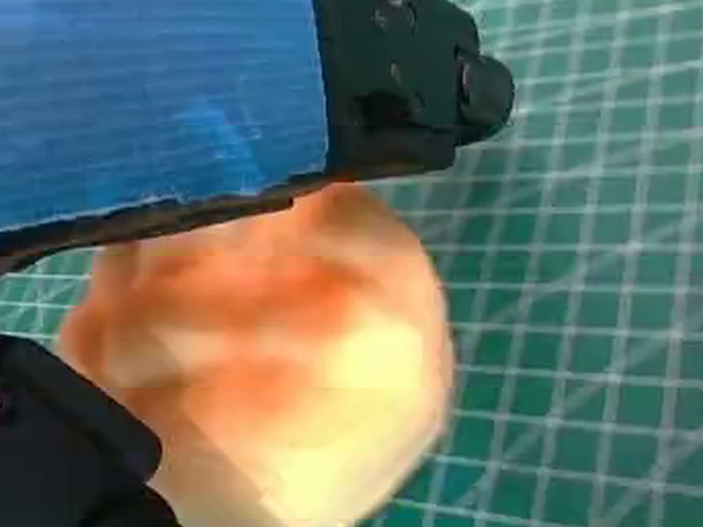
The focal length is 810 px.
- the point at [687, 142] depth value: 17.4 cm
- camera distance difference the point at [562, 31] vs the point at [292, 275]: 7.6 cm
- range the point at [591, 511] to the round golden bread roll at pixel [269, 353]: 6.2 cm
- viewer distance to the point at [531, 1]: 22.0 cm
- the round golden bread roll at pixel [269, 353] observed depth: 12.8 cm
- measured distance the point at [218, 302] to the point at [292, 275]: 1.3 cm
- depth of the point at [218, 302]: 13.1 cm
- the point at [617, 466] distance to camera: 13.9 cm
